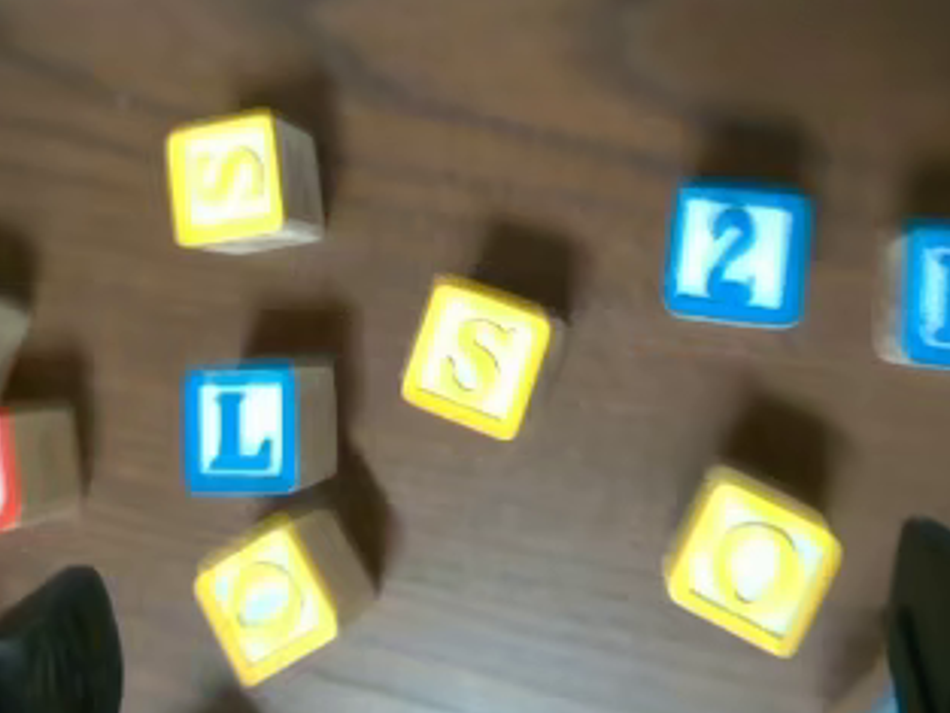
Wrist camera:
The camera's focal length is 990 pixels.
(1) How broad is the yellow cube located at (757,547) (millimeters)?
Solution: 34
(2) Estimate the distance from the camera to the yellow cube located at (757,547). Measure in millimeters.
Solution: 219
